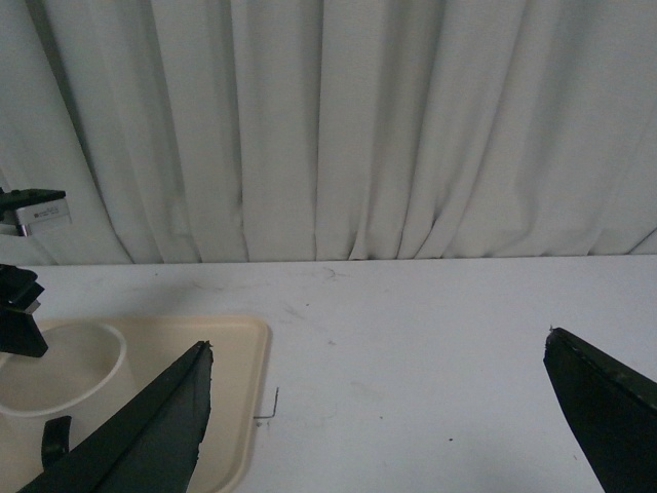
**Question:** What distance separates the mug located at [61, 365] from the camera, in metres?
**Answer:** 0.362 m

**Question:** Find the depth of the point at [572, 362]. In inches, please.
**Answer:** 3.4 in

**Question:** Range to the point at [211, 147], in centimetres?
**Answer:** 49.4 cm

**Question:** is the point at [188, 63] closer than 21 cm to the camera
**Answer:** No

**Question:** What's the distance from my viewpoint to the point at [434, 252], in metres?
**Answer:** 0.619 m

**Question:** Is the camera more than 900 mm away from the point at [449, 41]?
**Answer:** No

